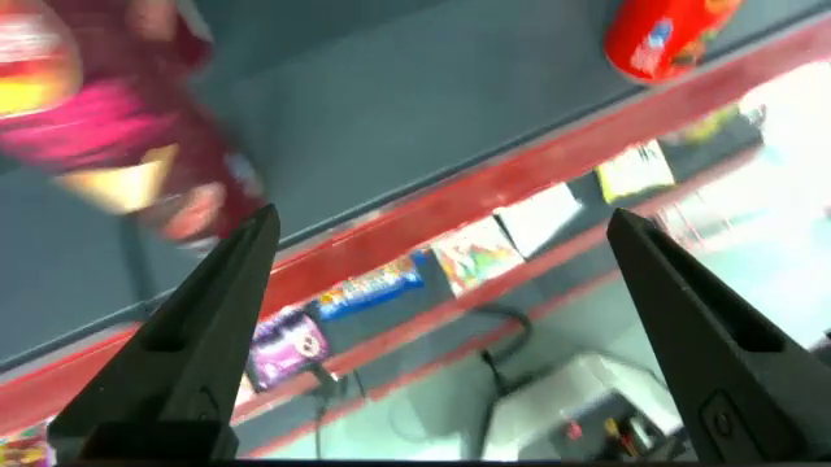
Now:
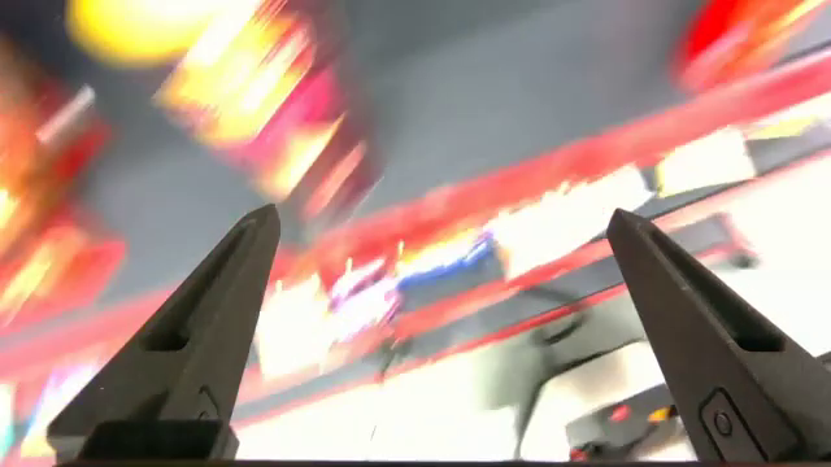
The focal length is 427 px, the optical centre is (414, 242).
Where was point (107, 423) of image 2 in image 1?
on the gripper
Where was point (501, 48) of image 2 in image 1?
[405, 47]
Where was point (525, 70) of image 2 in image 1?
[434, 72]
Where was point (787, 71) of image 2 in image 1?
[717, 68]
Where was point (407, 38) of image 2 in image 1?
[289, 37]
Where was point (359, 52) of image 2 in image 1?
[229, 55]
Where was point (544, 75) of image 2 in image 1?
[457, 77]
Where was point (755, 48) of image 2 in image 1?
[687, 40]
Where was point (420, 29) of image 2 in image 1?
[305, 26]
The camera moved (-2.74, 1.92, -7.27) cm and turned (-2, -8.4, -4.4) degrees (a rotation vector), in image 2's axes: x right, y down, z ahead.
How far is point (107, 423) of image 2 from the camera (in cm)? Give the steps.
Same point in image 1: it moves with the camera, so can't triangulate
Depth: about 6.4 cm
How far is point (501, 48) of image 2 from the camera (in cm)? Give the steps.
Same point in image 1: (405, 47)
Lens distortion: small
Without the rotation = (405, 47) rotated by (2, 8.4, 4.4) degrees = (484, 29)
Disparity in y = 29 - 48 = -19 px
Pixels from centre = 29 - 242 = -213 px
Depth = (focal length * move down - pixels from centre * move ahead) / disparity = (427 * 1.92 - (-213) * (-7.27)) / (-19) = (819.84 - 1548.51) / (-19) = -728.67 / (-19) = 38.4 cm
